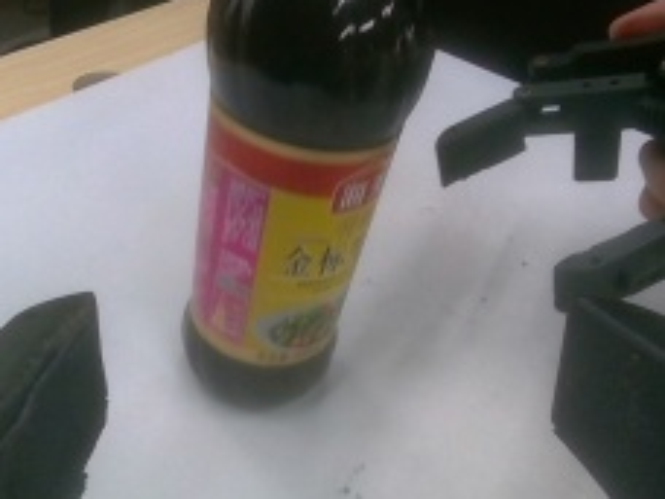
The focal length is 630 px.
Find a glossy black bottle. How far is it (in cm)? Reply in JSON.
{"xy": [316, 30], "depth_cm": 15.6}
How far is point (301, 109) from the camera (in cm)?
16.6
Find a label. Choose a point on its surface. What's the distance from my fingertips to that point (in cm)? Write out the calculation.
Where the fingertips would meet: pixel (326, 328), depth: about 11.2 cm
Label: pixel (287, 196), depth: about 18.6 cm
Ahead = object depth - fingertip depth = 18.6 - 11.2 = 7.4 cm
Right of the fingertips: about -0.4 cm
Down from the fingertips: about -3.4 cm
Distance = sqrt(ahead^2 + right^2 + down^2) = sqrt(7.4^2 + (-0.4)^2 + (-3.4)^2) = 8.2 cm
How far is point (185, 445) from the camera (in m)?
0.253
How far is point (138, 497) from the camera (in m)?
0.235
